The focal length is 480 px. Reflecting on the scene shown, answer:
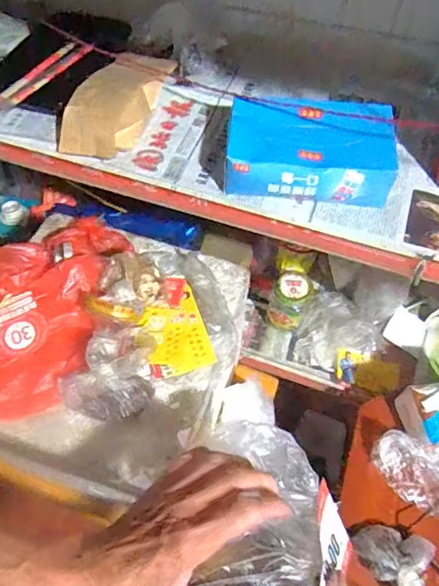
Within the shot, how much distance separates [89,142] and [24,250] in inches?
6.13

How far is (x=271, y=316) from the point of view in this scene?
0.856 meters

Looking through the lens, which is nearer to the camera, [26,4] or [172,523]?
[172,523]

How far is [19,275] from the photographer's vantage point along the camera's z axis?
55.9 centimetres

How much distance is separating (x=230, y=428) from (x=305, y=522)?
0.092 meters

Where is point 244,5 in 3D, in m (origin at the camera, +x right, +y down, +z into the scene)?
(0.036, -0.423, 0.710)

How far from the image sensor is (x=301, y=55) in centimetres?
74.2

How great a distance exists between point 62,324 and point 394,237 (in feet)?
1.283

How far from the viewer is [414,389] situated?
0.689 meters

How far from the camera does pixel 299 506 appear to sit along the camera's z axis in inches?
15.21

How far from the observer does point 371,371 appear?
841mm

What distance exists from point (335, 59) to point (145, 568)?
703mm

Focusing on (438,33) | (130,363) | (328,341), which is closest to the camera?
(130,363)

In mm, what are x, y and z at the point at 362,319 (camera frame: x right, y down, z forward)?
(243, 44, 829)

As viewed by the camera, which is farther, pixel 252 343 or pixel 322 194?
pixel 252 343

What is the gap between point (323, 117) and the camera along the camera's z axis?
0.586 metres

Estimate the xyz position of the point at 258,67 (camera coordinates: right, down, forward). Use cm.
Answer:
(6.2, -36.4, 78.2)

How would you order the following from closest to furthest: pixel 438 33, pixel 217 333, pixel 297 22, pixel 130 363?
pixel 130 363 < pixel 217 333 < pixel 438 33 < pixel 297 22

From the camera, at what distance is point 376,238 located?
1.820ft

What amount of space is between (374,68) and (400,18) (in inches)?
2.86

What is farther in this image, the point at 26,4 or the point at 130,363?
the point at 26,4

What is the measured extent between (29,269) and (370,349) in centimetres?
58.7

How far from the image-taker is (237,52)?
0.771 m
